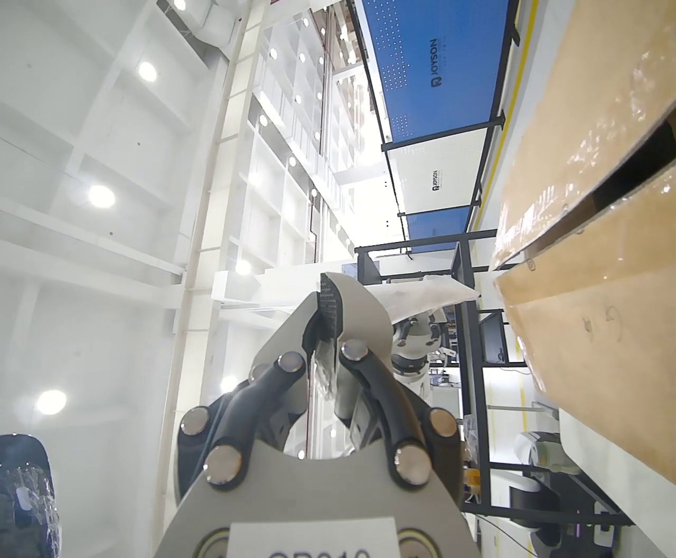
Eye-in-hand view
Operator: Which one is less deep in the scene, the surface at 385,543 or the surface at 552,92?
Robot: The surface at 385,543.
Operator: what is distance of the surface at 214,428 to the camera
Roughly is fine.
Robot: 68 mm.
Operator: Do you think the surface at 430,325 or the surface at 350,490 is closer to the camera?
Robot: The surface at 350,490.
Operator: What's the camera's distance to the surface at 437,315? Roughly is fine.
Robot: 338 mm.
